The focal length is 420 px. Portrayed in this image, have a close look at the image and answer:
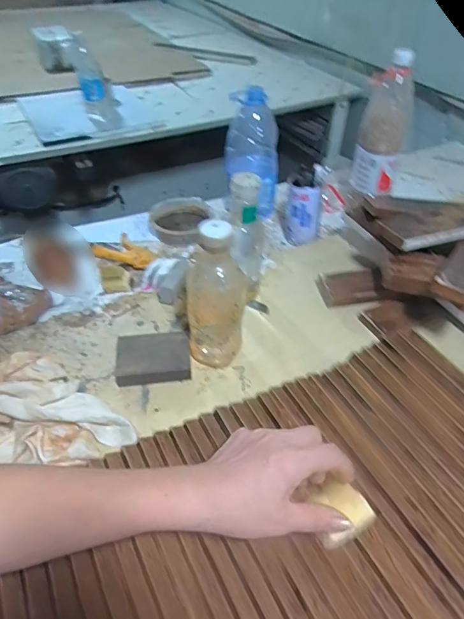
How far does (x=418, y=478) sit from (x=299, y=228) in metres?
0.493

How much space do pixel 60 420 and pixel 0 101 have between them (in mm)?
1211

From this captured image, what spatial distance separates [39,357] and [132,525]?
0.291m

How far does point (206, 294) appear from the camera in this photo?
19.57 inches

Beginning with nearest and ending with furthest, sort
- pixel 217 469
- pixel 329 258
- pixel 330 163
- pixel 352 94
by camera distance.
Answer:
pixel 217 469 < pixel 329 258 < pixel 352 94 < pixel 330 163

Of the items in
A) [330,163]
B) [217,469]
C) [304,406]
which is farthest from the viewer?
[330,163]

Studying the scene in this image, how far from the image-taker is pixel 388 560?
37.0 cm

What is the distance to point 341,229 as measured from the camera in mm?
870

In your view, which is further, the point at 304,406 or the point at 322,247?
the point at 322,247

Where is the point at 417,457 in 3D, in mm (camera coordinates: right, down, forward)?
(196, 156, 443)

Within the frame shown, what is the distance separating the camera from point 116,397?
557 millimetres

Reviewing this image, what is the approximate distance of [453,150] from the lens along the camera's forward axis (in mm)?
1140

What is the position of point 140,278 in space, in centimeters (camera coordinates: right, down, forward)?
(-16.1, -5.4, 73.8)

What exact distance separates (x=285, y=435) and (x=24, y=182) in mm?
1106

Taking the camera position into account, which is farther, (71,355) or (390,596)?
(71,355)

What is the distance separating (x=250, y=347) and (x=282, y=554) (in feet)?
0.988

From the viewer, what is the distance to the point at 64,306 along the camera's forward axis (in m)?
0.691

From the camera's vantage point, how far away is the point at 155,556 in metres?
0.371

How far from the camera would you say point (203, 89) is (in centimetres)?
143.3

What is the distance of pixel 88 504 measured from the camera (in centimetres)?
30.6

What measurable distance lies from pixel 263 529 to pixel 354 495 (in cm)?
10.2

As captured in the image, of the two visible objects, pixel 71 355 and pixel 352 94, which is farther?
pixel 352 94

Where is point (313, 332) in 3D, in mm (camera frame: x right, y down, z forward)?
(125, 36, 645)
